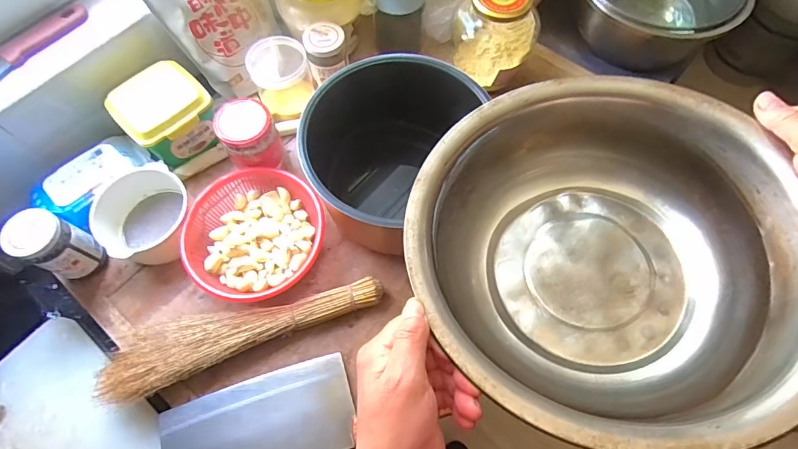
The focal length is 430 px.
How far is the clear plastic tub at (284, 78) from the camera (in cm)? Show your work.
Endpoints: (261, 39), (298, 117)
Physical size ≈ 12.8 cm
Apparent size = √((298 − 261)² + (117 − 39)²) = 86 px
Distance = focal length × physical size / apparent size = 430 × 12.8 / 86 = 64.0 cm
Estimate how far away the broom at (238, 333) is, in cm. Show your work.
Endpoints: (95, 392), (375, 277)
Physical size ≈ 36.9 cm
Apparent size = √((375 − 95)² + (392 − 277)²) = 303 px
Distance = focal length × physical size / apparent size = 430 × 36.9 / 303 = 52.4 cm
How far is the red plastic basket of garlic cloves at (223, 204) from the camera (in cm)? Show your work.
Endpoints: (181, 235), (325, 235)
Physical size ≈ 18.8 cm
Apparent size = 325 − 181 = 144 px
Distance = focal length × physical size / apparent size = 430 × 18.8 / 144 = 56.1 cm
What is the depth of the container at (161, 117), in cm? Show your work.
Endpoints: (133, 75), (205, 152)
Physical size ≈ 14.6 cm
Apparent size = √((205 − 133)² + (152 − 75)²) = 105 px
Distance = focal length × physical size / apparent size = 430 × 14.6 / 105 = 59.8 cm
